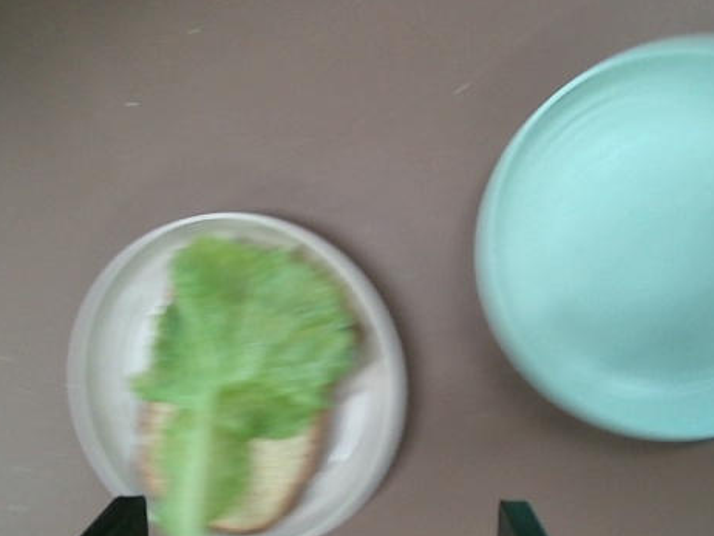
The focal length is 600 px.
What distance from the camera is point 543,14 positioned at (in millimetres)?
334

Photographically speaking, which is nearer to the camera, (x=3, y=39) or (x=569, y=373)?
(x=569, y=373)

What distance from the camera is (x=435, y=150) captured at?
34.6 centimetres

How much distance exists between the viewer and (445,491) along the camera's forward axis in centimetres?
34.7

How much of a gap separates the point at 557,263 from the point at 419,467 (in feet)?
0.47

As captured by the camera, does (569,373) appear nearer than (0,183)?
Yes

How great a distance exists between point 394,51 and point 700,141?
0.17m

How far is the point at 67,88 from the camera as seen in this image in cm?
39.3

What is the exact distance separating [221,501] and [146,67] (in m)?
0.27

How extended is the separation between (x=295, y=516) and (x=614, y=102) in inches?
11.55

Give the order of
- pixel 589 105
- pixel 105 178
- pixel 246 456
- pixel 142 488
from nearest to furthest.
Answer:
pixel 589 105 < pixel 246 456 < pixel 142 488 < pixel 105 178

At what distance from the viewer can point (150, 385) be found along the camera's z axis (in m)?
0.33

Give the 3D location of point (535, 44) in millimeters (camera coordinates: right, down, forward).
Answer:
(99, -124, 335)

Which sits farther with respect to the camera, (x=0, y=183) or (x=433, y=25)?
(x=0, y=183)

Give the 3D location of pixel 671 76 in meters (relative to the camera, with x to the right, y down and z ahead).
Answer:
(0.161, -0.098, 0.306)

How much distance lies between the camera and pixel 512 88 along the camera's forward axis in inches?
13.28

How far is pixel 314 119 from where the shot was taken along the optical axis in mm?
361

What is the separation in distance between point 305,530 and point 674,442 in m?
0.21

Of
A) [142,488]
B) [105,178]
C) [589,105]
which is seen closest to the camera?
[589,105]

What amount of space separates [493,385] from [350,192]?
141mm

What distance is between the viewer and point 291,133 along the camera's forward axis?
36.4 centimetres

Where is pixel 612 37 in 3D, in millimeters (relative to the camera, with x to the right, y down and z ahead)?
(139, -125, 327)

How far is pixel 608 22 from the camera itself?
12.88 inches
